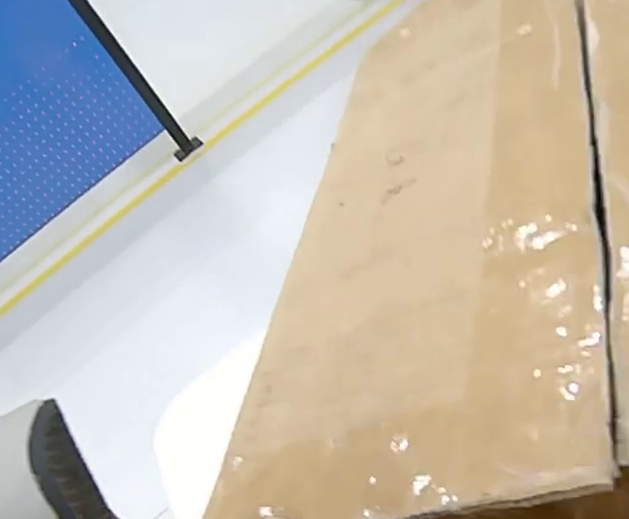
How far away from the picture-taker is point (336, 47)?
2873 millimetres

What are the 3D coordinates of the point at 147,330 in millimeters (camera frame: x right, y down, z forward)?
(-532, 225, 1911)

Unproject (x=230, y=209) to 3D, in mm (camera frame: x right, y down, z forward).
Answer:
(-293, -169, 2219)

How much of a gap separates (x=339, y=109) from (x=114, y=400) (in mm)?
1341

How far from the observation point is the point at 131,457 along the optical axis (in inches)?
58.31

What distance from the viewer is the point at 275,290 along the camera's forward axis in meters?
1.702

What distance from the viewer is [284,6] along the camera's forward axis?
2884 millimetres

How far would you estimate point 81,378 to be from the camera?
189.9 centimetres

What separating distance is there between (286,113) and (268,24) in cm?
52.6

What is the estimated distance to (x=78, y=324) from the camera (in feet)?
7.219

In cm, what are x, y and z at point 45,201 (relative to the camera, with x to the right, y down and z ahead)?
(-116.5, -23.6, 277.1)

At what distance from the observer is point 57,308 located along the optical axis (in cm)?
237.9

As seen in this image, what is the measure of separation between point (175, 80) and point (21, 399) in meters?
1.494

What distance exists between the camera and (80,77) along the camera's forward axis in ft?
8.725

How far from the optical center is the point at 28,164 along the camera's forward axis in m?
2.697

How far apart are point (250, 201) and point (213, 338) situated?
0.649 meters
